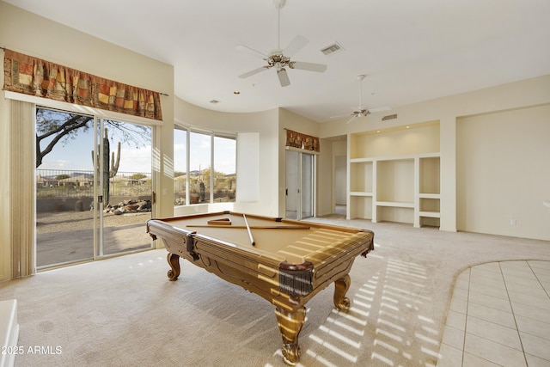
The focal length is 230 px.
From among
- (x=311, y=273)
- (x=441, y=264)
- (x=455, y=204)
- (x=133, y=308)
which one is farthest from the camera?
(x=455, y=204)

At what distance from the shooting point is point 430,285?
2.58m

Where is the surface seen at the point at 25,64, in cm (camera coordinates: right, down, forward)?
(-290, -139, 268)

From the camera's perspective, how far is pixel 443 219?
17.7ft

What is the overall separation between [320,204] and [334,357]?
244 inches

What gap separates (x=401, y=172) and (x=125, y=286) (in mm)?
6797

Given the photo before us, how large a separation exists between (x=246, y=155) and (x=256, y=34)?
364 cm

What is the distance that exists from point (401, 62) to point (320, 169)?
164 inches

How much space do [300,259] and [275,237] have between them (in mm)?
643

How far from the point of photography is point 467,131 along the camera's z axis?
530 cm

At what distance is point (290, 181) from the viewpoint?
703cm

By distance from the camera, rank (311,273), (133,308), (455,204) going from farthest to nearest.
(455,204)
(133,308)
(311,273)

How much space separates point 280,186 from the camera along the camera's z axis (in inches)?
238

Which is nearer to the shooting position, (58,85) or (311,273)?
(311,273)

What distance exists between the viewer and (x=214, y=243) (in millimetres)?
1671

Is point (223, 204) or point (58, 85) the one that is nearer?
point (58, 85)

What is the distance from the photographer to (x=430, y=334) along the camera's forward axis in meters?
1.75

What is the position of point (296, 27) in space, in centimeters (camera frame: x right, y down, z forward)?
(27, -198, 292)

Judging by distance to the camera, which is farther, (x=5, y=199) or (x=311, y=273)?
(x=5, y=199)

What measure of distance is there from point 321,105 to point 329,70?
1.86 m

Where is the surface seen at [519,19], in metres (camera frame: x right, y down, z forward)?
(2.97, -1.99, 2.80)

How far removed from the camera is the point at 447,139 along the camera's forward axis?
534cm

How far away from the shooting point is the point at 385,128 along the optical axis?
6375mm
